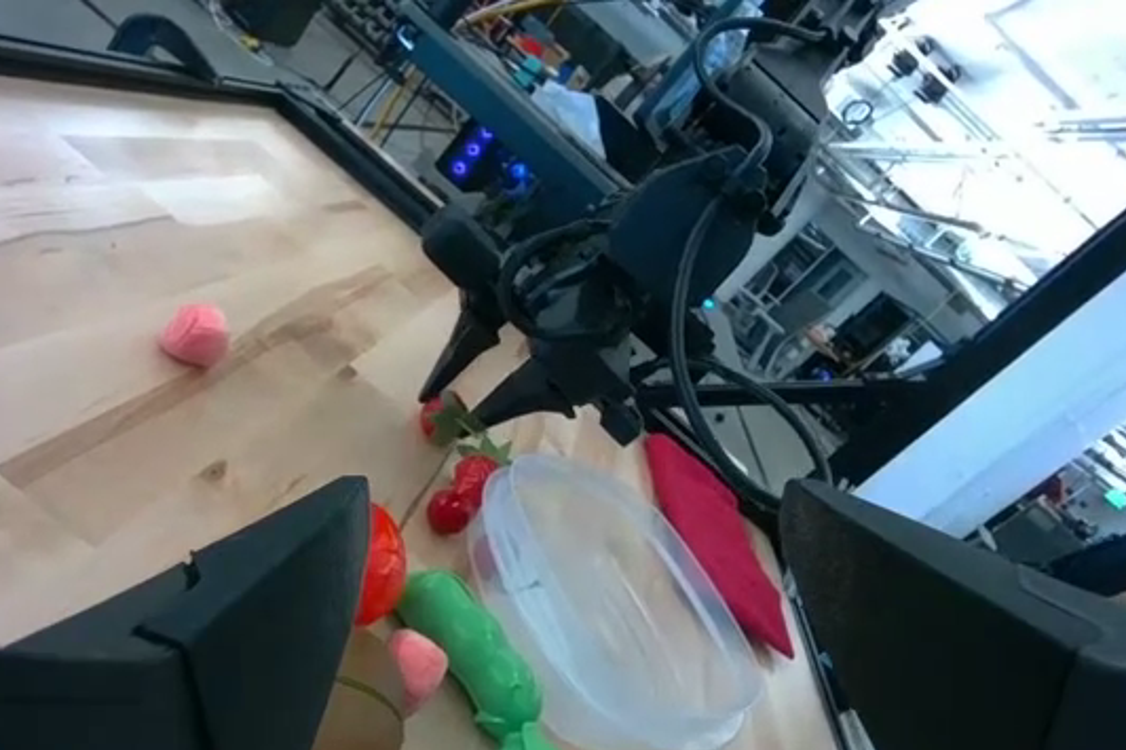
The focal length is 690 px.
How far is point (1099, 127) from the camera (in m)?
4.00
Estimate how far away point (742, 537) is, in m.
0.72
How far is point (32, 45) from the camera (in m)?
0.48
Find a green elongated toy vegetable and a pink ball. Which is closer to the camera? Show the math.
Green elongated toy vegetable: pixel (442, 613), depth ≈ 32.4 cm
Pink ball: pixel (195, 339), depth ≈ 36.3 cm
Depths: 32.4 < 36.3
Answer: green elongated toy vegetable
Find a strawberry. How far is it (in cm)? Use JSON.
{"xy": [453, 510], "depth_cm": 40.8}
